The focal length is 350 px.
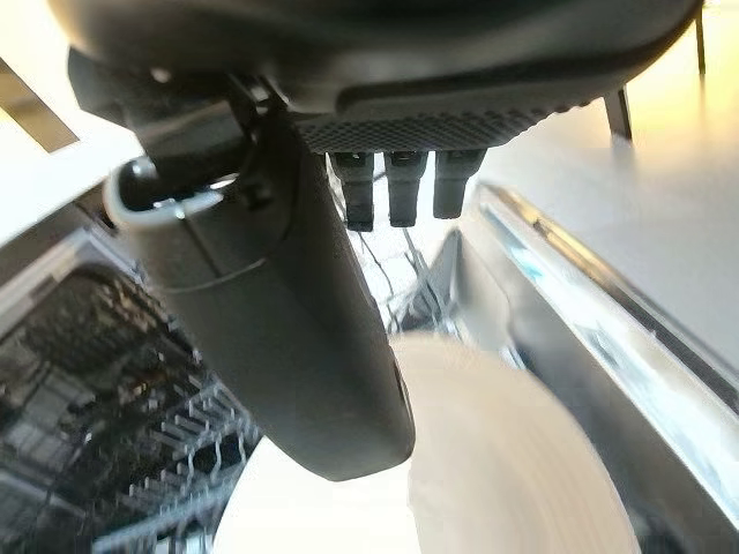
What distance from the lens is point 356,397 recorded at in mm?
78

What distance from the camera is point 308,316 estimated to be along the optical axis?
6.2 centimetres

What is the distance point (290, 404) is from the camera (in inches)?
2.92

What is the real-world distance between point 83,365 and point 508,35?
0.597m

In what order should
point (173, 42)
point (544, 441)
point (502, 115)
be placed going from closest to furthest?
point (173, 42), point (502, 115), point (544, 441)

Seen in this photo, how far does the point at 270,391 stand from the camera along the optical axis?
71mm

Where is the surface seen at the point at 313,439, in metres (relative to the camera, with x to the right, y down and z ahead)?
(-0.013, 0.036, 0.083)

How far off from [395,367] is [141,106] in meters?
0.073

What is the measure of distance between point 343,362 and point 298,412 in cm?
1.6

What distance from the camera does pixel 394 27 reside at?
40mm

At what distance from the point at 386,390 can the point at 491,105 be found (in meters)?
0.064

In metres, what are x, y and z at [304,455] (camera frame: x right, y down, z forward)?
(-0.016, 0.042, 0.088)

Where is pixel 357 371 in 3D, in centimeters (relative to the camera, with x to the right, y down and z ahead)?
(-0.2, 1.8, 7.5)

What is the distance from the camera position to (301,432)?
0.081 metres

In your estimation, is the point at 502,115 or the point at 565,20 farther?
the point at 502,115

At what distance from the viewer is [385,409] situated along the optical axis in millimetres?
87

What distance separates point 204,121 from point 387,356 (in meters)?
0.061

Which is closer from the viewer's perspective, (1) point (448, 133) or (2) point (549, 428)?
(1) point (448, 133)

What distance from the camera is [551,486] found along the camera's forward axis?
155mm

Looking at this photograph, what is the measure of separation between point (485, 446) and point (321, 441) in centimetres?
11.4

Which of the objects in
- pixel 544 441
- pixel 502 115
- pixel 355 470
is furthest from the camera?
pixel 544 441

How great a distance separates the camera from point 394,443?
3.79 inches
